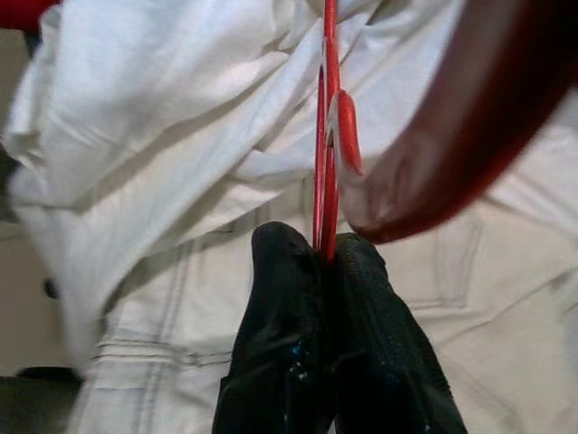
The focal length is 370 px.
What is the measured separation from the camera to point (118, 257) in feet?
0.766

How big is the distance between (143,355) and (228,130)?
14.8cm

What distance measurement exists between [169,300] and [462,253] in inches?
8.94

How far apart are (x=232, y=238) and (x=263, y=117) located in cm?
8.6

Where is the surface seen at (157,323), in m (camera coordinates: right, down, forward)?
(-0.078, 0.067, 0.222)

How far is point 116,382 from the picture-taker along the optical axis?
192mm

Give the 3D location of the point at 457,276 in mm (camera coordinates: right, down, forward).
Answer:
(137, 49, 285)

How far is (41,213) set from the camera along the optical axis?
232 millimetres

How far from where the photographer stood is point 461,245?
29.3 cm

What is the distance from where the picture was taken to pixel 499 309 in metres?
0.289

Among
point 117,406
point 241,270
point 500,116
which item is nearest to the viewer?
point 500,116

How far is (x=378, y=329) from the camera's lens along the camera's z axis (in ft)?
0.202

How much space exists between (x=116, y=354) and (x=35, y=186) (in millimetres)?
118

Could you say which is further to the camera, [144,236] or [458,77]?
[144,236]

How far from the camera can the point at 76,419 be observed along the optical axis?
17.6 centimetres

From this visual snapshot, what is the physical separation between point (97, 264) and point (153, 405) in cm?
9.5

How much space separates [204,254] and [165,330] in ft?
0.175

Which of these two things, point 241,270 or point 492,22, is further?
point 241,270

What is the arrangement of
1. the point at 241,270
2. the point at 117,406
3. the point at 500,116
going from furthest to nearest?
the point at 241,270
the point at 117,406
the point at 500,116

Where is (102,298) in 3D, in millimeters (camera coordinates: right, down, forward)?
(-112, 52, 223)

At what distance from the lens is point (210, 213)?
24.8cm

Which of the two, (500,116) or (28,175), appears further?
(28,175)

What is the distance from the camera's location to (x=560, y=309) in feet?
1.002
